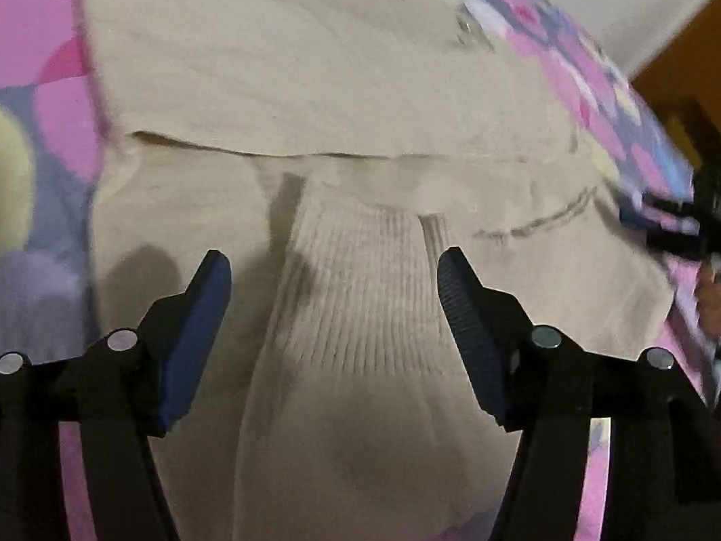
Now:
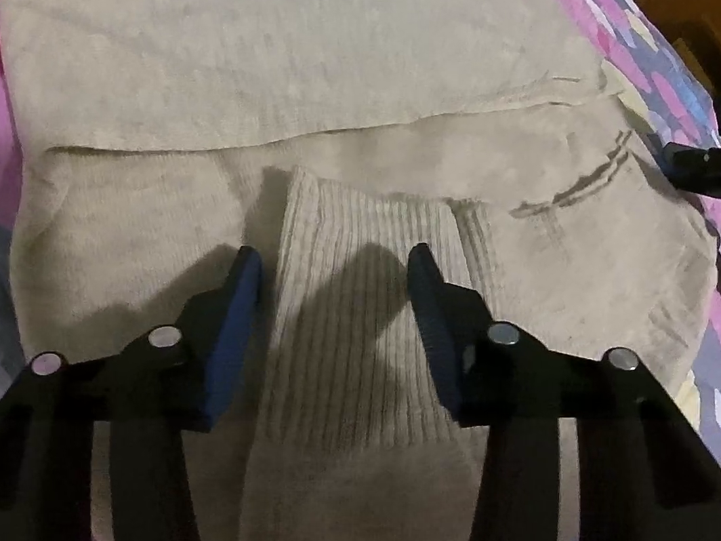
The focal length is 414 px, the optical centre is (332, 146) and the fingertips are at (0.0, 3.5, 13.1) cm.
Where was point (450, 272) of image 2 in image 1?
[414, 262]
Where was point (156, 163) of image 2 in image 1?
[206, 156]
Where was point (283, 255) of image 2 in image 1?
[294, 232]
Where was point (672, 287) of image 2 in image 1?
[619, 318]
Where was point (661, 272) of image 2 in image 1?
[609, 304]
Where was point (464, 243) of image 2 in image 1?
[427, 244]
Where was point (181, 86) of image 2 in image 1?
[228, 103]
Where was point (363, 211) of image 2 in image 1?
[354, 211]
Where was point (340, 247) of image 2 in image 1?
[335, 231]
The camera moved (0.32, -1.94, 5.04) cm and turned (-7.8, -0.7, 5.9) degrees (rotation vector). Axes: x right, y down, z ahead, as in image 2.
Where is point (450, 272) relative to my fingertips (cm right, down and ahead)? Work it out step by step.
Match in image 1: (414, 262)
Lens distortion: small
With the camera's turn undone = (414, 262) rotated by (7.8, 0.7, -5.9) degrees = (425, 194)
Parallax in y = 194 - 272 = -78 px
Pixels from centre = 194 - 146 = 48 px
Depth = (focal length * move down - pixels from centre * move ahead) / parallax = (414 * (-1.94) - 48 * 5.04) / (-78) = (-803.16 - 241.92) / (-78) = -1045.08 / (-78) = 13.4 cm
Right of the camera ~ 4.0 cm
Down from the camera ~ 4.3 cm
Offset = (right, down, depth) - fingertips = (4.0, 4.3, 13.4) - (0.0, 3.5, 13.1) = (4.0, 0.8, 0.3) cm
Would closing now pinch that exact spot? maybe
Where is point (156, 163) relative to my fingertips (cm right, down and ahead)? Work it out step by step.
Match in image 1: (206, 156)
Lens distortion: too large to triangulate
Estimated depth ~ 12.0 cm
Right of the camera ~ -5.5 cm
Down from the camera ~ 0.5 cm
Offset = (right, down, depth) - fingertips = (-5.5, 0.5, 12.0) - (0.0, 3.5, 13.1) = (-5.5, -3.0, -1.1) cm
Would closing now pinch that exact spot? no
